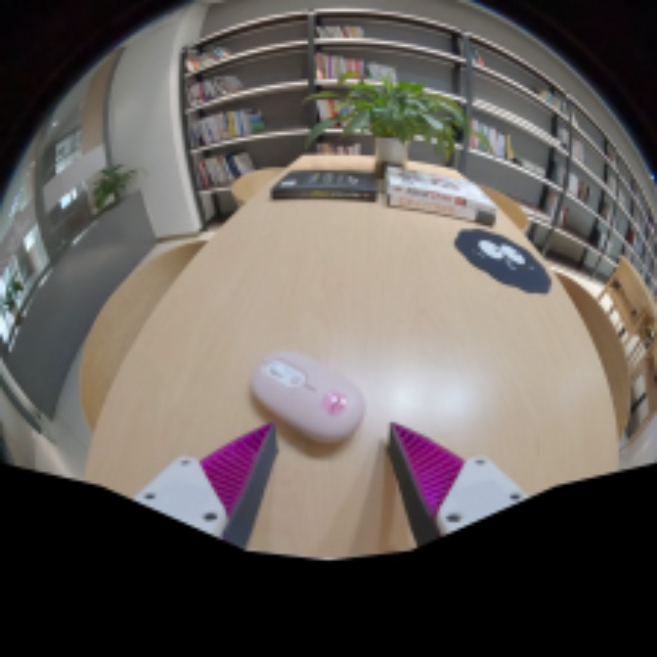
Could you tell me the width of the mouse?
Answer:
Roughly 5.4 cm.
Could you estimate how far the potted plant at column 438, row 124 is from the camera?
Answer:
Roughly 41.9 cm.
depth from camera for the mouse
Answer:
Roughly 18.5 cm.
